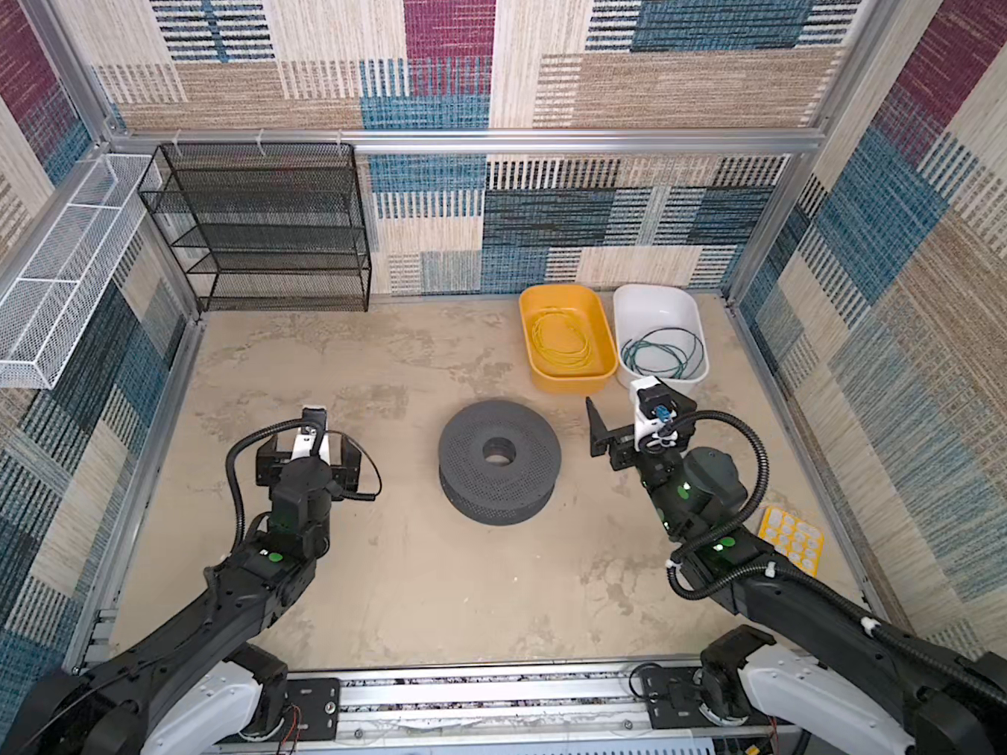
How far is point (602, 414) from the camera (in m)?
1.047
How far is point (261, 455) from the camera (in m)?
0.748
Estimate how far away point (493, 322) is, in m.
1.200
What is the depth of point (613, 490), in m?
0.946
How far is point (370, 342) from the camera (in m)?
1.169
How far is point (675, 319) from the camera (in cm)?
117.8
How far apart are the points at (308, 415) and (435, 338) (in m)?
0.485
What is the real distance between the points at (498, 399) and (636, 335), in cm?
32.4
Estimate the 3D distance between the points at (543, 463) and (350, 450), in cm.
31.2
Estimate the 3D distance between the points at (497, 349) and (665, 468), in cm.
51.6
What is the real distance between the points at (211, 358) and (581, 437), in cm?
73.5
